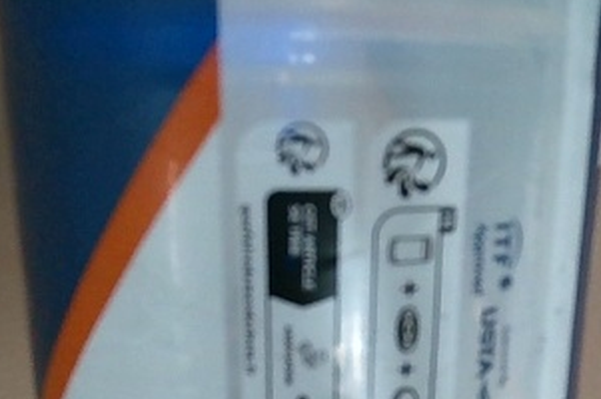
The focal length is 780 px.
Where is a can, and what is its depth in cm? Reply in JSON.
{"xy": [308, 82], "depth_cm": 7.4}
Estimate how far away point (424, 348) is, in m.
0.08
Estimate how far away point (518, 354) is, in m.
0.09
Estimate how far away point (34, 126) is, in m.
0.08
